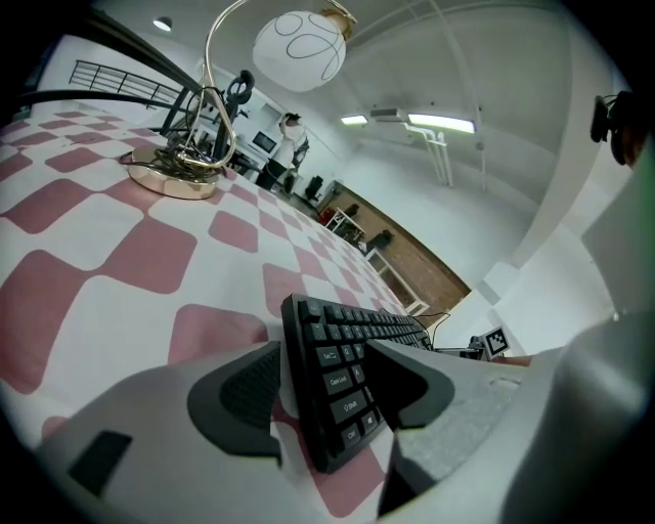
Operator: Identify whichever of the surface at (406, 257) and the surface at (286, 237) lies farther from the camera.
Robot: surface at (406, 257)
Operator: Estimate the real-world distance between the surface at (397, 289) and the surface at (419, 244). (Unit: meters) No need to be exact. Digits only.
Robot: 1.0
Operator: Next: the surface at (409, 290) or the surface at (397, 289), which is closer to the camera?
Robot: surface at (409, 290)
Operator: how far is the surface at (286, 237) from the surface at (409, 290) in real life
(Unit: meters) No need to be exact. Digits only.
Robot: 2.2
Operator: What's the range from the camera to the surface at (266, 200), in meters? No need to be exact. Digits only.
Robot: 0.4
Operator: In terms of distance from the camera, does the surface at (369, 192) exceed the surface at (419, 244)?
Robot: Yep
